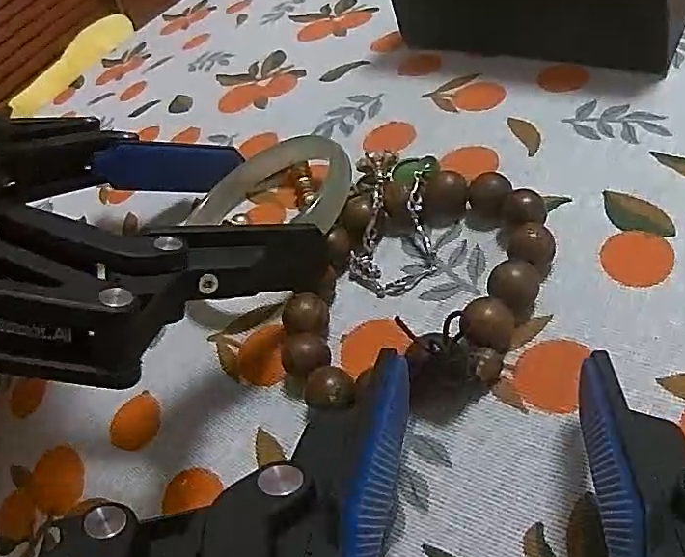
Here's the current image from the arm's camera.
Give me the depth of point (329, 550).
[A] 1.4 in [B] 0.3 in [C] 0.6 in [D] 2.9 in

[D]

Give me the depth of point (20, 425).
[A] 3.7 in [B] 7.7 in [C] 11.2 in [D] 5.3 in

[B]

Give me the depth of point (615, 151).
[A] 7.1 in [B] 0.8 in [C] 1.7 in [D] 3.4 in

[A]

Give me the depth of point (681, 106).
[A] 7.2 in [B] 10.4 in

[A]

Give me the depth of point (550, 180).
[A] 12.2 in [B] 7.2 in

[B]

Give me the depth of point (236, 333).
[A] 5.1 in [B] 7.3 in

[B]

